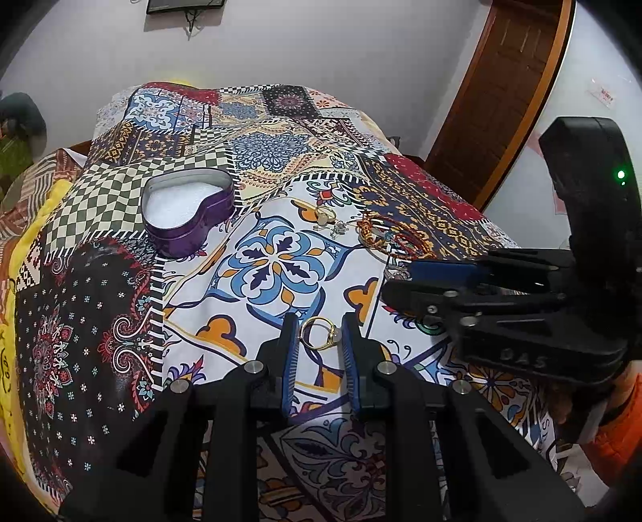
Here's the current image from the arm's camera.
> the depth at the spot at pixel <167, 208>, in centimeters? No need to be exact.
The camera is 20 centimeters from the spot at pixel <167, 208>.
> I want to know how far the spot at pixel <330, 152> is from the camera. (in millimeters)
It's 301 millimeters away.
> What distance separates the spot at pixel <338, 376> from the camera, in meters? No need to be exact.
Close to 0.10 meters.
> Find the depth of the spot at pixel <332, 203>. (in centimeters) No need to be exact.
Looks like 23 centimeters.
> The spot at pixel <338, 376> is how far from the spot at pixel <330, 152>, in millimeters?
approx 277 millimeters
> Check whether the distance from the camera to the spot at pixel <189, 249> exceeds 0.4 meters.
no
